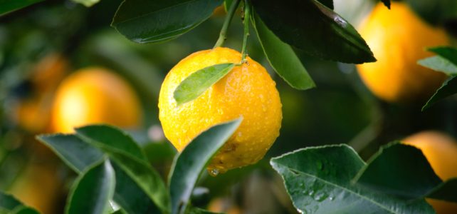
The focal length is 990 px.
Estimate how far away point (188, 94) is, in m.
0.528
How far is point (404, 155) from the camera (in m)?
0.534
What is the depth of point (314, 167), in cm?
54.7
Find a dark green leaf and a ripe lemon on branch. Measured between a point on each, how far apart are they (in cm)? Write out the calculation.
Dark green leaf: pixel (399, 172), depth ≈ 52.9 cm
Ripe lemon on branch: pixel (224, 107), depth ≈ 54.2 cm
Gap in the image plane ≈ 10.0 cm
Depth gap = 54.2 − 52.9 = 1.3 cm
Total distance = √(gap in the image plane² + depth gap²) = √(10.0² + 1.3²) = 10.1 cm
